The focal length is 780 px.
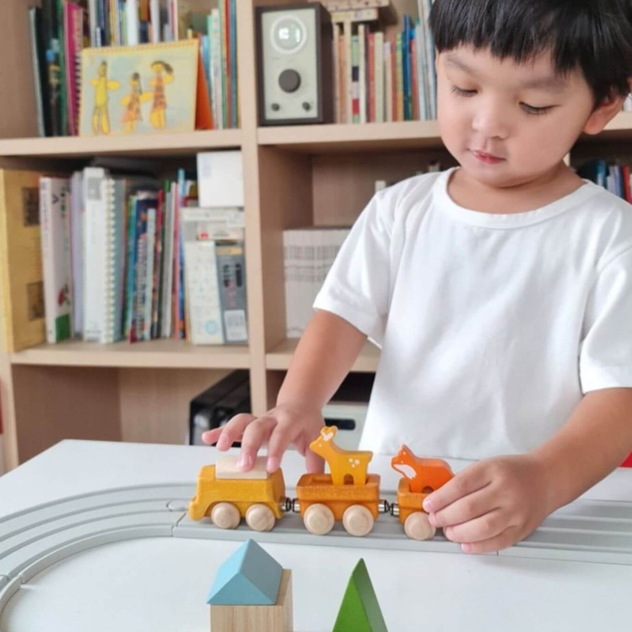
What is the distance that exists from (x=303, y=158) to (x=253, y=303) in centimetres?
37

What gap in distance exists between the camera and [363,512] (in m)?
0.53

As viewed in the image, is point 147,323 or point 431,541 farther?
point 147,323

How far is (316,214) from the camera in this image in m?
1.55

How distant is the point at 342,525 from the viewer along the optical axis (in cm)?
55

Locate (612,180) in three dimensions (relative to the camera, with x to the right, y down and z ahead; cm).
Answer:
(46, -21, 121)

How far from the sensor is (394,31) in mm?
1416

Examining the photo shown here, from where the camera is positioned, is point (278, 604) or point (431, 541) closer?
point (278, 604)

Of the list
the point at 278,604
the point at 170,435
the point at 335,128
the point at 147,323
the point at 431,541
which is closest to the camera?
the point at 278,604

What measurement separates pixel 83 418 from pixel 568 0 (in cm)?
127

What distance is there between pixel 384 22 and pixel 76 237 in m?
0.67

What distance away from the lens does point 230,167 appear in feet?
4.08

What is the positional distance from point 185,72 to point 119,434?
83 centimetres

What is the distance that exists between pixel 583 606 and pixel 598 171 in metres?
0.93

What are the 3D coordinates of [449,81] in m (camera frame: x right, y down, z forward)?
(0.12, -0.21, 0.69)

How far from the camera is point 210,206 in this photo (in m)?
1.28

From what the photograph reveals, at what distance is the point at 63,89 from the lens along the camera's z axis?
1.39 m

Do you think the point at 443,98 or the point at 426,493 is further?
the point at 443,98

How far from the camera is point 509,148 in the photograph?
68 centimetres

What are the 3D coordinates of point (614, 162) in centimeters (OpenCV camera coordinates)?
(50, -26, 131)

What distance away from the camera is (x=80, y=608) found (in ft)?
1.45

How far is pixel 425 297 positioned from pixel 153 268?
0.71 meters

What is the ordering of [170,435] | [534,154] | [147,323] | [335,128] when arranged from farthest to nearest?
[170,435], [147,323], [335,128], [534,154]
